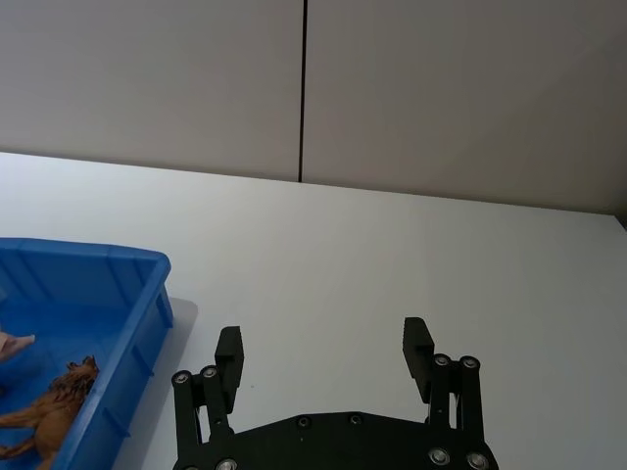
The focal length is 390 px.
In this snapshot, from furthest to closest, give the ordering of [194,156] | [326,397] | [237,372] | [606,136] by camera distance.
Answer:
[194,156], [606,136], [326,397], [237,372]

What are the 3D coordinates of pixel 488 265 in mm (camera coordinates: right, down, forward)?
(193, 33, 421)

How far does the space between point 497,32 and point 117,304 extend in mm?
453

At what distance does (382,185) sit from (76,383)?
40.3 cm

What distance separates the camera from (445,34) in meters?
0.392

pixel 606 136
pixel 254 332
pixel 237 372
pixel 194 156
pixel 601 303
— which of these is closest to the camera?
pixel 237 372

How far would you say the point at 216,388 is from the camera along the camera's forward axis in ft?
0.459

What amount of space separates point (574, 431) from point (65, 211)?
55.4 centimetres

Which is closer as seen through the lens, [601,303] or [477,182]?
[601,303]

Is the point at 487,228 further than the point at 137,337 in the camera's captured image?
Yes

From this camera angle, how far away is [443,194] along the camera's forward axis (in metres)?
0.519

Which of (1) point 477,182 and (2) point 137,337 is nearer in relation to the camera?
(2) point 137,337

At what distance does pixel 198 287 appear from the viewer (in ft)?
1.262

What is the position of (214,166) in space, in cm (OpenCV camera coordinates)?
(-13.6, -9.5, 53.6)

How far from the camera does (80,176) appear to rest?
1.686ft

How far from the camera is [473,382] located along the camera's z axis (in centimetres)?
14.0

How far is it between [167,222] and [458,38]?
37.7 centimetres

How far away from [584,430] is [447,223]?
24.7 centimetres

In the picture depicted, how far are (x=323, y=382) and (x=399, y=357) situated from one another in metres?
0.070

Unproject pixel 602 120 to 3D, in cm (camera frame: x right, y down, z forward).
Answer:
(32.4, -12.8, 42.7)

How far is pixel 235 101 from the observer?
1.539ft

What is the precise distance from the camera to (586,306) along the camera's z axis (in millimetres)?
382

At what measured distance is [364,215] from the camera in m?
0.478
